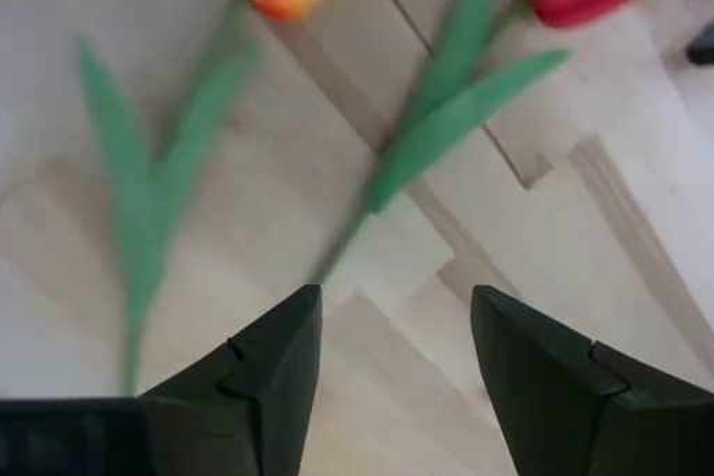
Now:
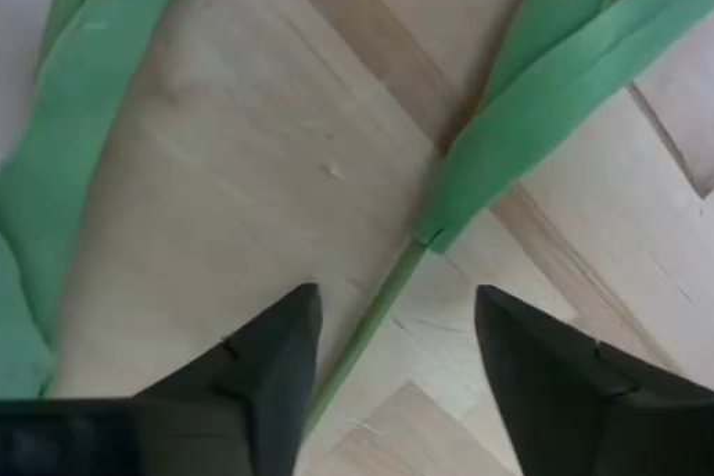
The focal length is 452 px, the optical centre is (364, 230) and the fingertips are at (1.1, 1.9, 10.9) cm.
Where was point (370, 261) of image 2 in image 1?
[338, 217]
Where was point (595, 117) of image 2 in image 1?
[463, 143]
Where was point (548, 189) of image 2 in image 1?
[436, 180]
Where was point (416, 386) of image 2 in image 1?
[362, 292]
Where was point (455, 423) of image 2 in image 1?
[388, 320]
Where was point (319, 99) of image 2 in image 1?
[315, 128]
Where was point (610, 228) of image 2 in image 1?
[473, 203]
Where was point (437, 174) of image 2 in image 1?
[375, 171]
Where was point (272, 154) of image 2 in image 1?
[288, 158]
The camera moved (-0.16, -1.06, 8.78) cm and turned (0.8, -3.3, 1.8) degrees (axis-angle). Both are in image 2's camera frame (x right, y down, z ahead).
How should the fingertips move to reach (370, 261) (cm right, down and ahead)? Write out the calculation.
Match in image 1: (338, 217)
Lens distortion: small
With the camera's turn undone = (338, 217) rotated by (-0.8, 3.3, -1.8) degrees = (364, 224)
Disparity in y = 224 - 261 = -37 px
Pixels from centre = 224 - 230 = -6 px
Depth = (focal length * move down - pixels from centre * move ahead) / disparity = (452 * (-1.06) - (-6) * 8.78) / (-37) = (-479.12 - (-52.68)) / (-37) = -426.44 / (-37) = 11.5 cm
Right of the camera = (x - centre x) * depth / focal length = (370 - 364) * 11.5 / 452 = 0.2 cm
Down from the camera = (y - centre y) * depth / focal length = (261 - 230) * 11.5 / 452 = 0.8 cm
Offset = (right, down, depth) - fingertips = (0.2, 0.8, 11.5) - (1.1, 1.9, 10.9) = (-0.9, -1.1, 0.6) cm
Is that point where the fingertips would close? maybe
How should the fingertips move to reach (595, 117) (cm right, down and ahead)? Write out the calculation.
Match in image 1: (463, 143)
Lens distortion: small
With the camera's turn undone = (463, 143) rotated by (-0.8, 3.3, -1.8) degrees = (488, 145)
Disparity in x = 488 - 595 = -107 px
Pixels from centre = 488 - 364 = 124 px
Depth = (focal length * move right - pixels from centre * move ahead) / disparity = (452 * (-0.16) - 124 * 8.78) / (-107) = (-72.32 - 1088.72) / (-107) = -1161.04 / (-107) = 10.9 cm
Right of the camera = (x - centre x) * depth / focal length = (595 - 364) * 10.9 / 452 = 5.6 cm
Down from the camera = (y - centre y) * depth / focal length = (117 - 230) * 10.9 / 452 = -2.7 cm
Offset = (right, down, depth) - fingertips = (5.6, -2.7, 10.9) - (1.1, 1.9, 10.9) = (4.5, -4.6, 0.0) cm
Is that point where the fingertips would close? no
